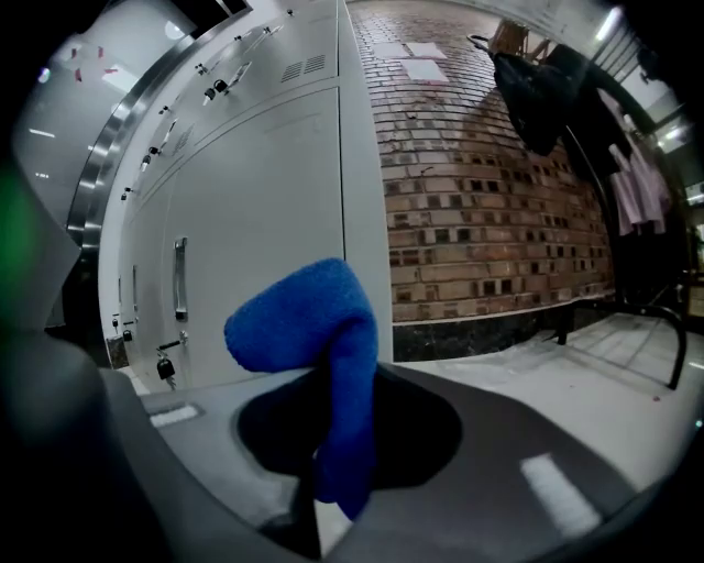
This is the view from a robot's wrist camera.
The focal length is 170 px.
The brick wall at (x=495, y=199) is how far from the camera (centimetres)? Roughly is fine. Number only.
48

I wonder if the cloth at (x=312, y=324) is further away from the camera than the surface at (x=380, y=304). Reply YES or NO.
NO.

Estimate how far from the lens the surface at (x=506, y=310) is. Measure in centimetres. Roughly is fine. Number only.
47

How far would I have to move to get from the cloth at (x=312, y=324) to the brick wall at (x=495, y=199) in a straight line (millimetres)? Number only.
757

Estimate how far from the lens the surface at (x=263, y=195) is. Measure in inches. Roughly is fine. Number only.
5

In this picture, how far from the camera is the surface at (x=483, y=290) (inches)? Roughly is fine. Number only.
19

